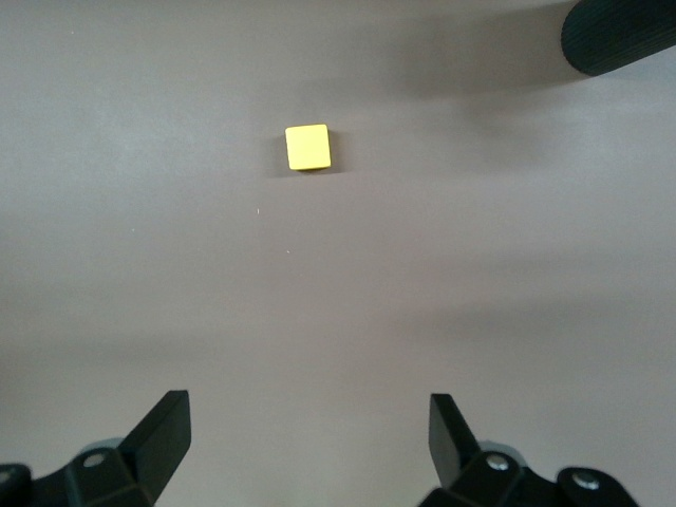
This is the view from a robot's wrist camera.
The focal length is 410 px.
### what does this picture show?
a small yellow block sits on a plain grey surface, with two black gripper fingers at the bottom and a dark rounded object in the top right corner.

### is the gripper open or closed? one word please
open

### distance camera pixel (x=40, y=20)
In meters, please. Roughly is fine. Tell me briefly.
0.51 m from the camera.

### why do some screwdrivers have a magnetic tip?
it holds steel screws on the tip so they're less likely to drop.

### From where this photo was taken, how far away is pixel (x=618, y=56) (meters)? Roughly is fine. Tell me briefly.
It's 0.45 m away.

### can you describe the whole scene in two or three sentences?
the camera looks at a mostly bare grey surface with a small yellow block near the top. two black gripper fingers with visible screws come in from the bottom corners. a dark, ridged, cylinder-like object pokes in at the top right and casts a shadow.

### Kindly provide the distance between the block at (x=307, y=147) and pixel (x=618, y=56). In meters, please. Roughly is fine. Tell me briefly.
Just about 0.36 m.

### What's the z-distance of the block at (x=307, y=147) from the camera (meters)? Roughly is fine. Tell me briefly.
0.49 m, roughly.

